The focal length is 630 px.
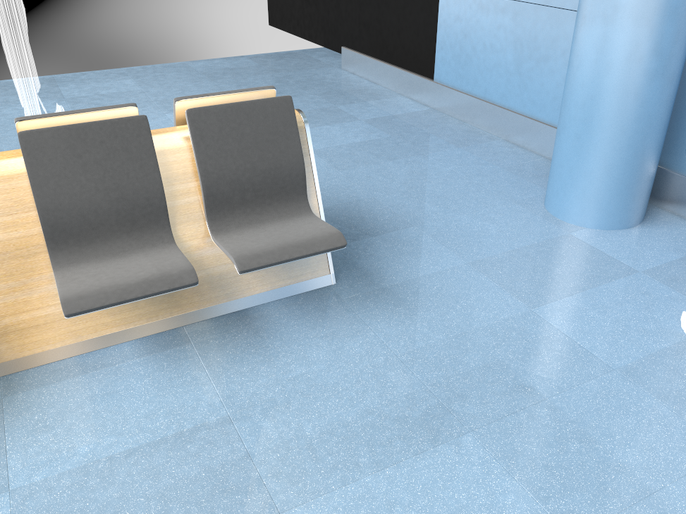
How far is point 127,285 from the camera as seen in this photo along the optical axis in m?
2.34

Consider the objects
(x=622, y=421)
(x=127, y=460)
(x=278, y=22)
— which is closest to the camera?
(x=127, y=460)

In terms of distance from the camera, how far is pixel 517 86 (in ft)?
15.8

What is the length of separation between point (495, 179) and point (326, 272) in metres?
1.76

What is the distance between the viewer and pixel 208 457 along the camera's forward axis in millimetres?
2147

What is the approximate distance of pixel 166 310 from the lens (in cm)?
278

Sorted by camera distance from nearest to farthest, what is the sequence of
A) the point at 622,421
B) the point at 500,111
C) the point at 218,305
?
the point at 622,421 → the point at 218,305 → the point at 500,111

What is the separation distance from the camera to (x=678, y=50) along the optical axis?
3.18 metres

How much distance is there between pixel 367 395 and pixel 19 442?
1.26 m

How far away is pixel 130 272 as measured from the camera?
244 centimetres

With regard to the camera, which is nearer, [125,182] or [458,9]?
[125,182]

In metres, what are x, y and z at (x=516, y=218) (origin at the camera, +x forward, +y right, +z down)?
(3.77, 1.05, -0.23)

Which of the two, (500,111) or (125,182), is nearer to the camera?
(125,182)

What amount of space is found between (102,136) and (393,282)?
1497 millimetres

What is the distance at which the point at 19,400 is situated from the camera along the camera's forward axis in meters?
2.39

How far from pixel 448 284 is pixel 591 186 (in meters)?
1.12

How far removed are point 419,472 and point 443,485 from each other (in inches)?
3.7

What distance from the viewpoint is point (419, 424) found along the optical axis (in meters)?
2.28

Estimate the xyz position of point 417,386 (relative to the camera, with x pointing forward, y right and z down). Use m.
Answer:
(2.46, 0.29, 0.51)

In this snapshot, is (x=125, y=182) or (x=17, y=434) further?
(x=125, y=182)

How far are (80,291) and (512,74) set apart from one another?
3735mm

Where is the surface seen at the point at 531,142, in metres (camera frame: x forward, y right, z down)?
(4.78, 1.44, -0.88)

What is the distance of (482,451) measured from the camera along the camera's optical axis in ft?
7.11
